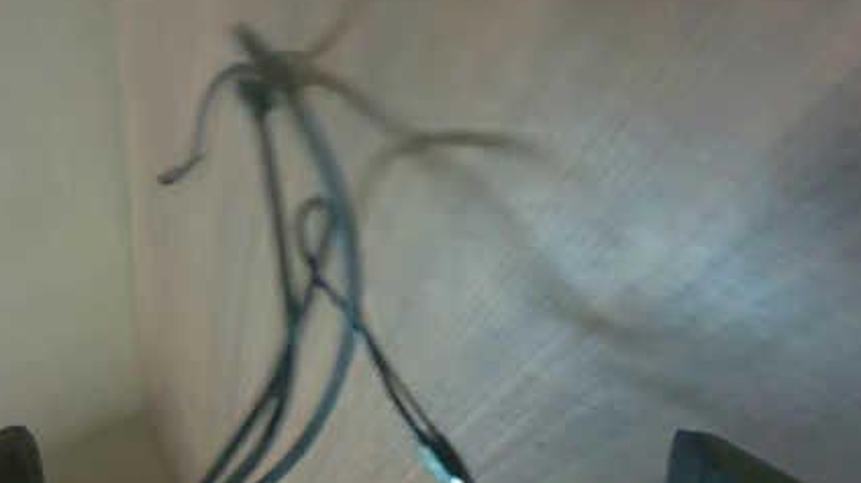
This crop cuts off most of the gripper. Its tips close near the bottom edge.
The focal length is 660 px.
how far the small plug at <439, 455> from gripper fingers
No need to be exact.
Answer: Looks like 16cm.
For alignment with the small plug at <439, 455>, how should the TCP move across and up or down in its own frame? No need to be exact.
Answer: Move the gripper 3cm to the right and 11cm down.
